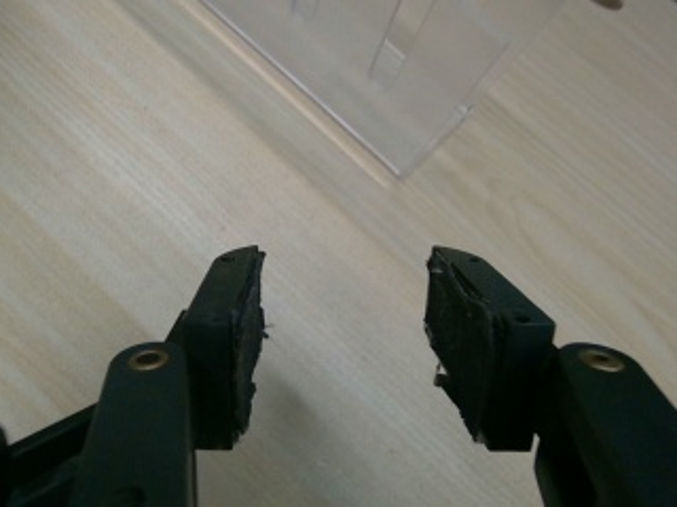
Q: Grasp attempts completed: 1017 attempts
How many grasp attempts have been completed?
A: 1017 grasp attempts have been completed.
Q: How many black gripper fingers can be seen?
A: Two black gripper fingers can be seen.
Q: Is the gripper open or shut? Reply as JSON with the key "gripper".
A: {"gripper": "open"}
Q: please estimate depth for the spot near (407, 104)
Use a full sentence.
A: From where the picture was taken, the spot near (407, 104) is about 16.3 cm away.
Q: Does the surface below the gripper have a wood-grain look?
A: Yes, it does.
